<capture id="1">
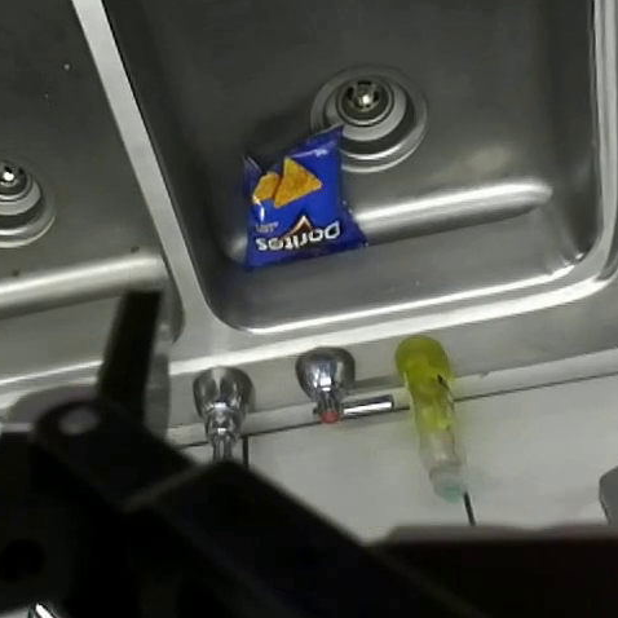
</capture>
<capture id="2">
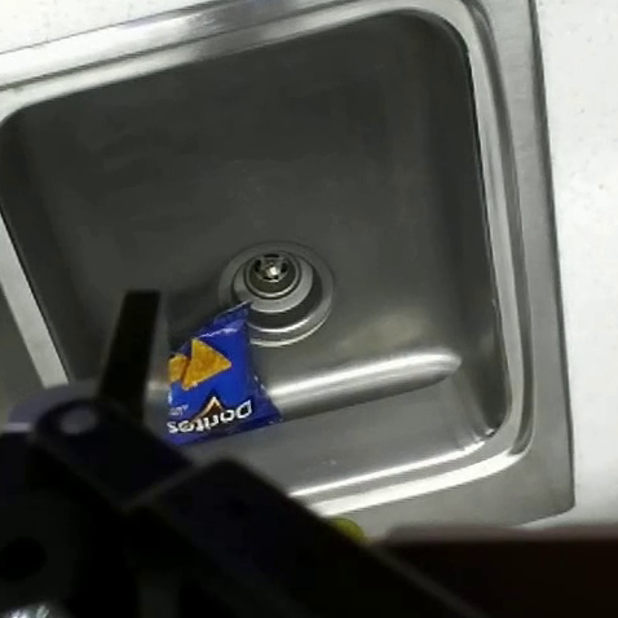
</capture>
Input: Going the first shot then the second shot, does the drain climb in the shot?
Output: No
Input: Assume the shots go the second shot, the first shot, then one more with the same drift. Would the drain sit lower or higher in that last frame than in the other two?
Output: Higher
